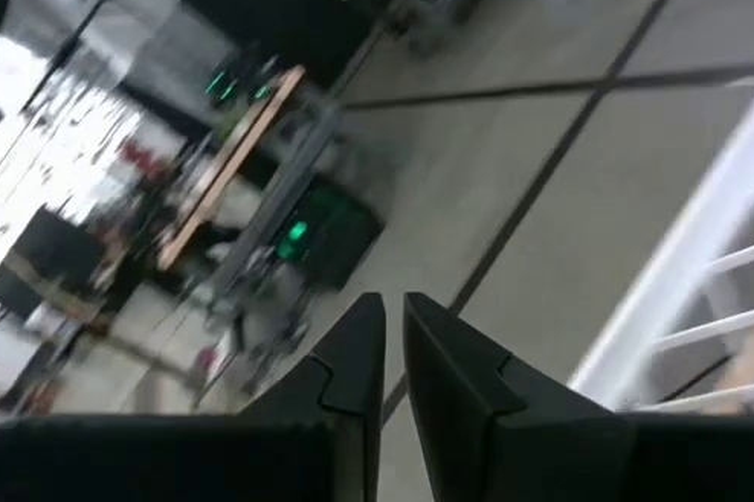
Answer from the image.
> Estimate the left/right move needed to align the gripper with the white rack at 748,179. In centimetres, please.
right 14.2 centimetres
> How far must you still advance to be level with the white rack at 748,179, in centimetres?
8.7 centimetres
